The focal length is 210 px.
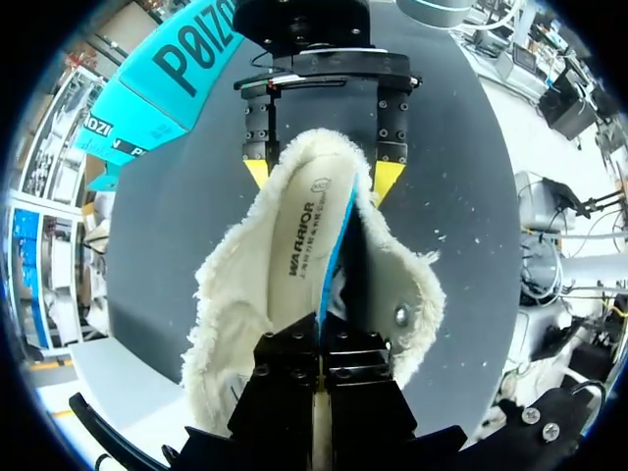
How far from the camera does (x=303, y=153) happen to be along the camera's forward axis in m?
0.139

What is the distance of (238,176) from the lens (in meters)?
0.200

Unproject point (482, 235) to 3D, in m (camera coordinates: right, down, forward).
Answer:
(0.148, -0.006, 0.147)

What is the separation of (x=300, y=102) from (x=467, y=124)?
0.190m

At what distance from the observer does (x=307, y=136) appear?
13.4 centimetres

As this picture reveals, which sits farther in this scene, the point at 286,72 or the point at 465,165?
the point at 465,165

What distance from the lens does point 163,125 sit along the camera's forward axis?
19.2cm

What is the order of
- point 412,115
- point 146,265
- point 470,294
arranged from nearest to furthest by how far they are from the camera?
point 470,294 < point 412,115 < point 146,265

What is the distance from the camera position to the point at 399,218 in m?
0.164

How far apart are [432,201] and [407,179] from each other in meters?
0.029

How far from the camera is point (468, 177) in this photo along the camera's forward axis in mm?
154

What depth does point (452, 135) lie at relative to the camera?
0.525ft

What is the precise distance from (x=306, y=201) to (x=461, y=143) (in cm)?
17.0

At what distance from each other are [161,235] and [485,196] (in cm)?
37.9

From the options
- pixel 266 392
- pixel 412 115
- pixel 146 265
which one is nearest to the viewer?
pixel 266 392

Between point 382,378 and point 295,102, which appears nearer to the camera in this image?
point 382,378

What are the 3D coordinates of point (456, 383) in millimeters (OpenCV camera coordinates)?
(135, 140, 135)

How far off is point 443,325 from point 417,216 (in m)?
0.098

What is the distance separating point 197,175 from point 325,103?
0.564 ft

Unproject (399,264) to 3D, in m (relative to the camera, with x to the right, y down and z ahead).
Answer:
(0.034, 0.010, 0.083)

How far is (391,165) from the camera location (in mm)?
123

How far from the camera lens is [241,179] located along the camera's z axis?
19.8 centimetres

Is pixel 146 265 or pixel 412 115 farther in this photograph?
pixel 146 265
